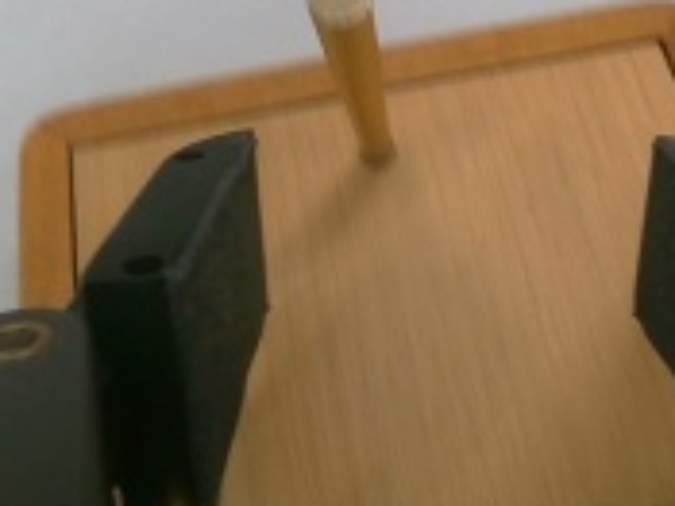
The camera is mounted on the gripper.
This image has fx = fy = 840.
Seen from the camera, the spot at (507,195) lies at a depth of 13 cm.
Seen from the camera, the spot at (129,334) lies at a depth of 8 cm.
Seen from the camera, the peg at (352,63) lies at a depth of 11 cm.
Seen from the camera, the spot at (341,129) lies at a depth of 14 cm.
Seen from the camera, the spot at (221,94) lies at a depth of 14 cm.
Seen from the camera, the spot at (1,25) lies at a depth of 18 cm.
